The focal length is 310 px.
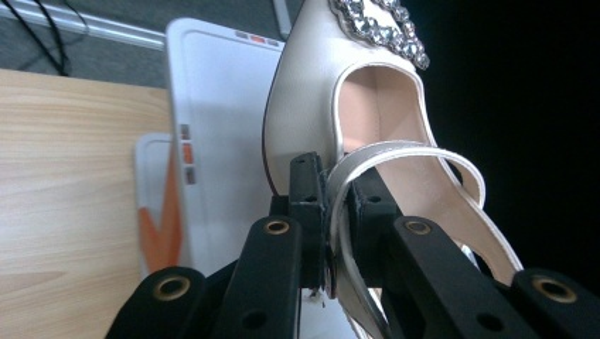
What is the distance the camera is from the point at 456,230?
0.144 m

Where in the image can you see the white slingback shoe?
[368,141]

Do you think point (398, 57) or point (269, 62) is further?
point (269, 62)

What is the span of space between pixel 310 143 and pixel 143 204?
237 millimetres

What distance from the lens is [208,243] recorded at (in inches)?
6.14

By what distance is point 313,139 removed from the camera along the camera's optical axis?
0.412 feet

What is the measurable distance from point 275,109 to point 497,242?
107 millimetres

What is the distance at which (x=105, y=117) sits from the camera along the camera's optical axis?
1.047ft

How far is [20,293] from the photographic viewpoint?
23.4cm

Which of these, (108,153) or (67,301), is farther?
(108,153)

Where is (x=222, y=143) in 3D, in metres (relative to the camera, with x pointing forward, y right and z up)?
(0.185, -0.047, 0.016)

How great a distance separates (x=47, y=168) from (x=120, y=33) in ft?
3.286

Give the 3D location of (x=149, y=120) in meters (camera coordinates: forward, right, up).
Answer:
(0.344, -0.169, 0.055)

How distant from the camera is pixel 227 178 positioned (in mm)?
177

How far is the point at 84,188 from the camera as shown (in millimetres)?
284

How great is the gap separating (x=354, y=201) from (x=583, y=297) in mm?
48

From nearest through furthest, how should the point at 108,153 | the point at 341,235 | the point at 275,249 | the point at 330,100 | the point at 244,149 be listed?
the point at 275,249 → the point at 341,235 → the point at 330,100 → the point at 244,149 → the point at 108,153

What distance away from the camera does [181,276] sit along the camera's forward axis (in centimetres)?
6.0
